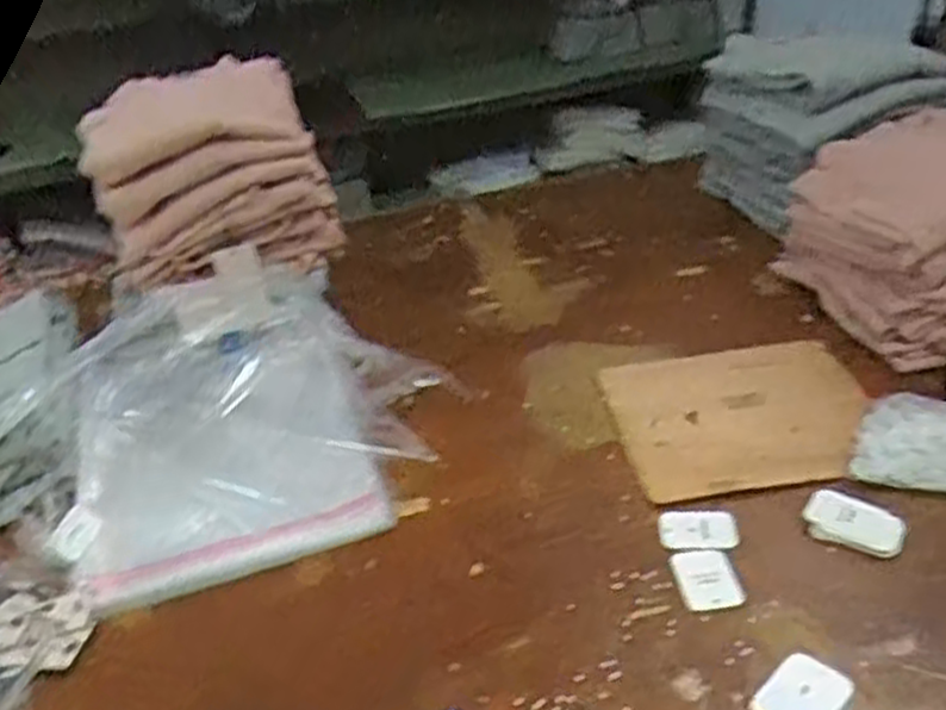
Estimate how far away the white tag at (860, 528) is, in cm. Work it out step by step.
Edges: (803, 508), (905, 539)
Physical size ~ 10.2 cm
Apparent size = sqrt((905 - 803)**2 + (539 - 508)**2) = 107 px
Focal length ~ 920 px
Distance from the camera = focal length * physical size / apparent size = 920 * 10.2 / 107 = 87.7 cm
